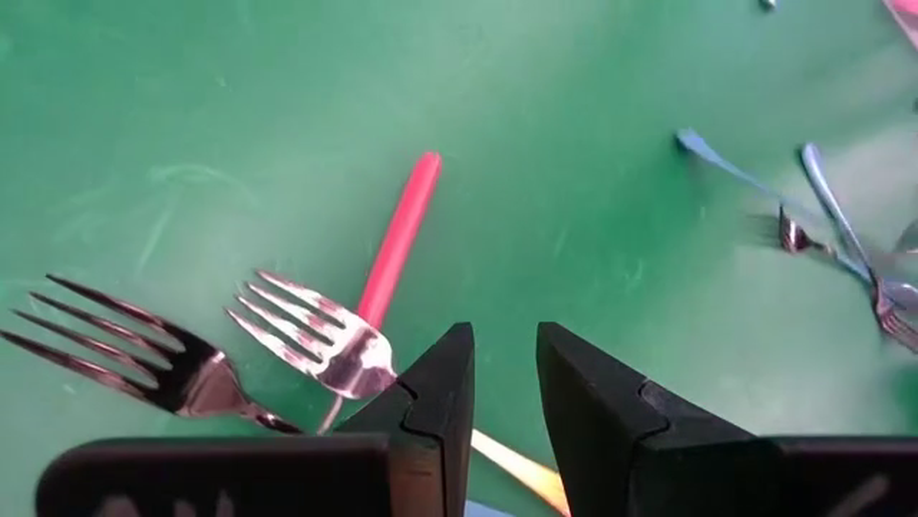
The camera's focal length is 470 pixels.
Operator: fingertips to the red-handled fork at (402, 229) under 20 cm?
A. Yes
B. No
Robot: A. Yes
